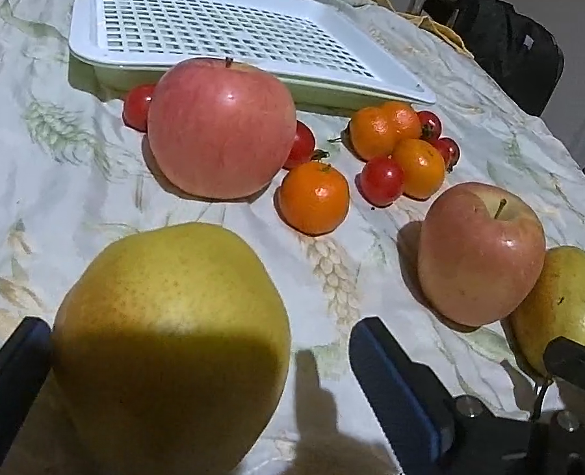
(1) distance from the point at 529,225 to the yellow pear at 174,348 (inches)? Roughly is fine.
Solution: Around 7 inches, point to point.
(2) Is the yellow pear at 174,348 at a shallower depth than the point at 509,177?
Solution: Yes
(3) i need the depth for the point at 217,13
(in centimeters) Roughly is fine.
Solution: The depth is 38 centimeters.
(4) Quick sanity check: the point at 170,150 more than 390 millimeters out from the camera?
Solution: No
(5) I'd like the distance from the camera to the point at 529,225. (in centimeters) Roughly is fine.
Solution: The point at 529,225 sits about 18 centimeters away.
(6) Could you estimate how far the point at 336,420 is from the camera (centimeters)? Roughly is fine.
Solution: 14 centimeters, roughly.
